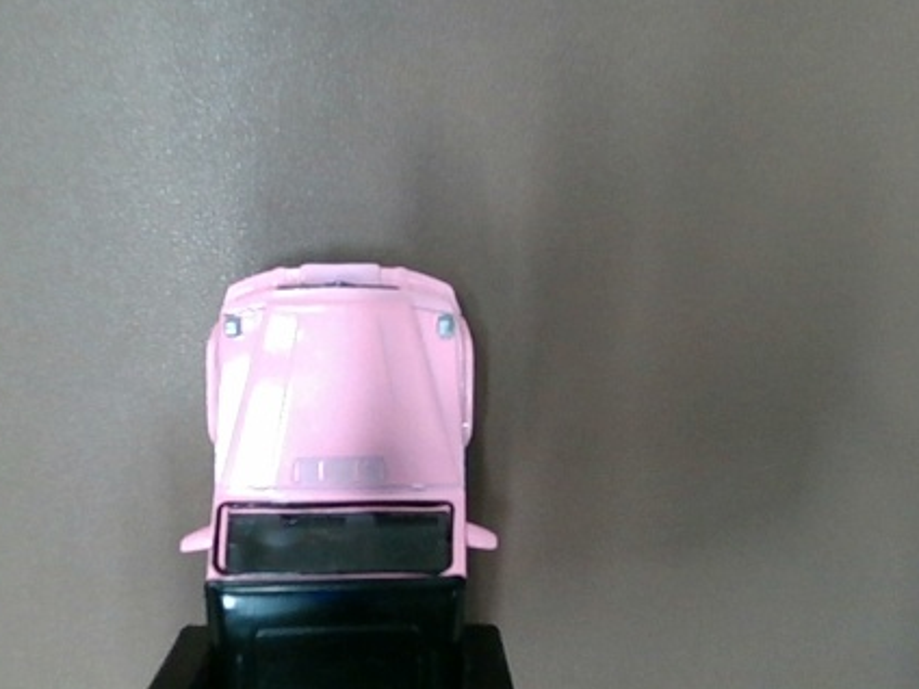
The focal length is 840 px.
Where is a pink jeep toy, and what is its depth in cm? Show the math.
Location: (337, 362)
Endpoints: (334, 264), (339, 574)
Span in the image = √((339 - 334)² + (574 - 264)²) = 310 px
Real span ≈ 5.7 cm
Depth = focal length · real span / span in the image = 840 · 5.7 / 310 = 15.4 cm
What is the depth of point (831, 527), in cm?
18.9
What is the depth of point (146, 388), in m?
0.183
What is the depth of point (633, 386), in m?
0.184
